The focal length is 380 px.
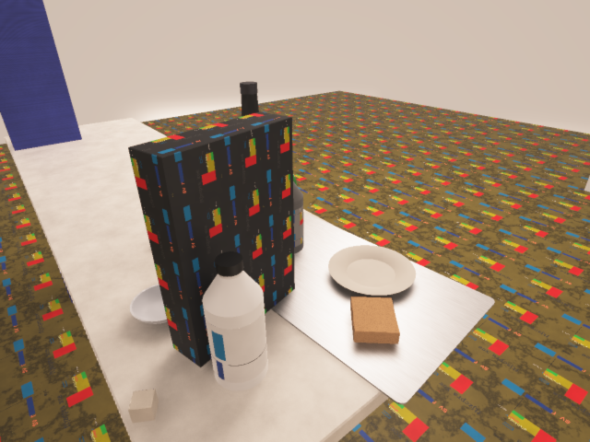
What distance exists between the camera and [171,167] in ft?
1.201

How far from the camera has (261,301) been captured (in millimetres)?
426

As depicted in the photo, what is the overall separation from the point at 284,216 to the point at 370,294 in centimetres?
18.6

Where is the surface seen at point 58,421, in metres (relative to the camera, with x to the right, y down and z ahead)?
(-0.739, 0.626, 1.179)

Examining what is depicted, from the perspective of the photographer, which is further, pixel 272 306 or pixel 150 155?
pixel 272 306

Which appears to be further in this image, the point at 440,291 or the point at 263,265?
the point at 440,291

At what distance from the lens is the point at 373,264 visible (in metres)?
0.680

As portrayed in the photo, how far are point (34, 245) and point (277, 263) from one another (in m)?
2.114

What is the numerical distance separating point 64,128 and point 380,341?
1.420 m

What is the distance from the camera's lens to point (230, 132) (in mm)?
430

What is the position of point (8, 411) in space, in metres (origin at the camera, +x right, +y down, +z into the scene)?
(-0.919, 0.611, 1.212)

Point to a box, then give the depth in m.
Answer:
(218, 214), 0.434 m

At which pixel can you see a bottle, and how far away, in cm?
[236, 325], 41.1 cm

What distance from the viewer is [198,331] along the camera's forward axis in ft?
1.523

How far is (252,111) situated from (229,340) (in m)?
0.402

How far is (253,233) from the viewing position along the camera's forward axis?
1.633 ft

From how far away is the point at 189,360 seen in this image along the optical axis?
0.502 metres

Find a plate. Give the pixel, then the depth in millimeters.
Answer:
(371, 270), 665 millimeters

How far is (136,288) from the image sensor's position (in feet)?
2.096

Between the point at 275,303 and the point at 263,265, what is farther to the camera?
the point at 275,303

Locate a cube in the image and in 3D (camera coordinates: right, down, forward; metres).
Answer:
(143,405), at (-0.168, 0.204, 0.417)
